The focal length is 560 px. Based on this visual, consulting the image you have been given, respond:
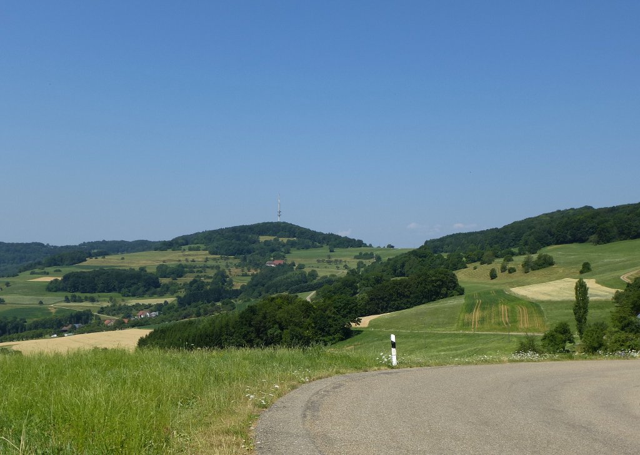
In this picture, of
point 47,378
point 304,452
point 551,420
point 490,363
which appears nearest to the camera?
point 304,452

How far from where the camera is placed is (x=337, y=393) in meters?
9.21

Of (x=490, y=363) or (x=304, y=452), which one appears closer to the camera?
(x=304, y=452)

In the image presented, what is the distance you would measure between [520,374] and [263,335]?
60.5 meters

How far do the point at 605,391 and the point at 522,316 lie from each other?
211 ft

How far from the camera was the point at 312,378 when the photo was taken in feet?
36.2

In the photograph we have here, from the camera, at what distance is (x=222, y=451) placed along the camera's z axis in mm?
5727

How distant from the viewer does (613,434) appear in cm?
659

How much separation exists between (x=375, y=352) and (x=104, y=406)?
10.9 meters

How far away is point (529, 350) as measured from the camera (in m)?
30.8

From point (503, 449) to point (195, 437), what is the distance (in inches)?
133

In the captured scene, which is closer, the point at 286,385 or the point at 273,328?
the point at 286,385

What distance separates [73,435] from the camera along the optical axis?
608cm

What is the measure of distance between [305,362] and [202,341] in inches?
2214

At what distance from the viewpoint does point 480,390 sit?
969cm

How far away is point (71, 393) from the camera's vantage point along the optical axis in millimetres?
7539

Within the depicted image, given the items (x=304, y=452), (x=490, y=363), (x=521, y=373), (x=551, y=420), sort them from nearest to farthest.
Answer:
(x=304, y=452) → (x=551, y=420) → (x=521, y=373) → (x=490, y=363)

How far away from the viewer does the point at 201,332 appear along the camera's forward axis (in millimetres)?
68625

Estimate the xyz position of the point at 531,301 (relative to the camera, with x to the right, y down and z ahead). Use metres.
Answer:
(29.27, 10.29, 77.25)

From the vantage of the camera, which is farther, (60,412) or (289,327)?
(289,327)

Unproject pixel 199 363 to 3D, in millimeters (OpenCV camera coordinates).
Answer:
(-2569, 2894, 11859)

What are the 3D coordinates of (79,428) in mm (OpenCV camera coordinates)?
(-2672, 2225, 6191)

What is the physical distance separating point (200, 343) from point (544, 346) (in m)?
40.9
